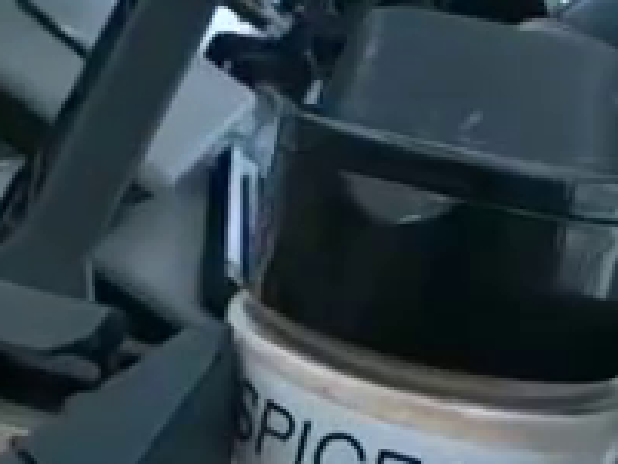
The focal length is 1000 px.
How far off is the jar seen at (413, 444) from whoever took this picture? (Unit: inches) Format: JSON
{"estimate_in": 4}
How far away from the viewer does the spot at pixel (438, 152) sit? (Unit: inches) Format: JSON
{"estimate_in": 4}
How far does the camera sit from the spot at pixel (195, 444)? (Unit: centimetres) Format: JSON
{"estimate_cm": 9}
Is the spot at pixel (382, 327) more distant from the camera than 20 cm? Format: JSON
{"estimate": false}
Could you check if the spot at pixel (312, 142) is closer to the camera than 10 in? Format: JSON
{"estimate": true}
